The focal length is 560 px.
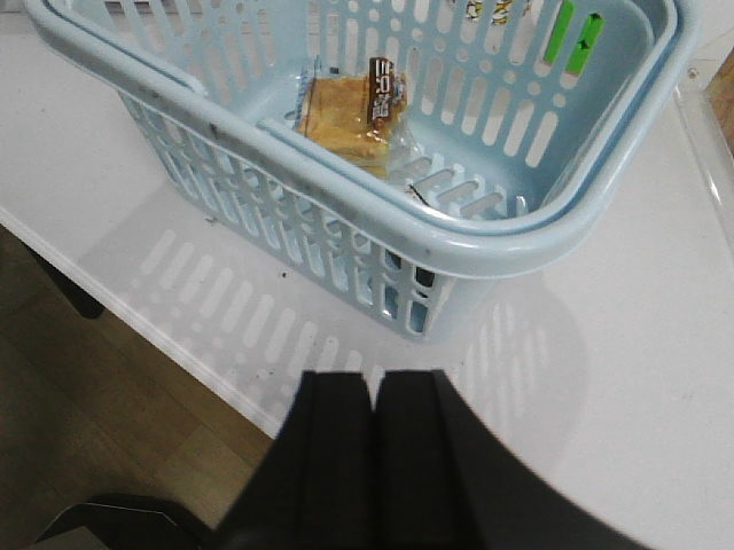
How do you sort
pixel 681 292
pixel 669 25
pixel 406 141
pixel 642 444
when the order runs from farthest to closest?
pixel 406 141 → pixel 681 292 → pixel 642 444 → pixel 669 25

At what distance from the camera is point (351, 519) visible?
2.85 inches

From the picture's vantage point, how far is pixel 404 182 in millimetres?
452

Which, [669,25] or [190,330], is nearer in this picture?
[669,25]

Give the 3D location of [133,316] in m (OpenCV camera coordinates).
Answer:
(-0.161, 0.039, 0.399)

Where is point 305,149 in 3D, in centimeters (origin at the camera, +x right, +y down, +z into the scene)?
(-2.4, -4.7, 23.7)

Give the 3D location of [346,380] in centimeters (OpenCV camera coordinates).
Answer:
(-0.3, 2.3, 10.9)

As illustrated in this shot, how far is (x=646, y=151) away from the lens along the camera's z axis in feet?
1.587

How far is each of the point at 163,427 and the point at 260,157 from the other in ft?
3.393

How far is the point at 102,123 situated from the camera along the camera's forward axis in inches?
19.13

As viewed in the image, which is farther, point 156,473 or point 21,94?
point 156,473

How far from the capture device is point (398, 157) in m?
0.465

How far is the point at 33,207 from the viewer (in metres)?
0.441

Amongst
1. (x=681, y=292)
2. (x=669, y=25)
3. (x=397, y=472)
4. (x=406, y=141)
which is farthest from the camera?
(x=406, y=141)

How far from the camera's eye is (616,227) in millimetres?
444

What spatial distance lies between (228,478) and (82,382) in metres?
0.377

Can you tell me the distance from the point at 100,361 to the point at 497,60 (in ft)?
3.615

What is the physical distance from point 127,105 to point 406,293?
0.651 feet

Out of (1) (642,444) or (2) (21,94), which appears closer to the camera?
(1) (642,444)

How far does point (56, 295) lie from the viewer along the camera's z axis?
1.281 metres

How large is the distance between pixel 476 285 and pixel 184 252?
0.235m

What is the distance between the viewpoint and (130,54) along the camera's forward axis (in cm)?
26.7

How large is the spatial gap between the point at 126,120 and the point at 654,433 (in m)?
0.470
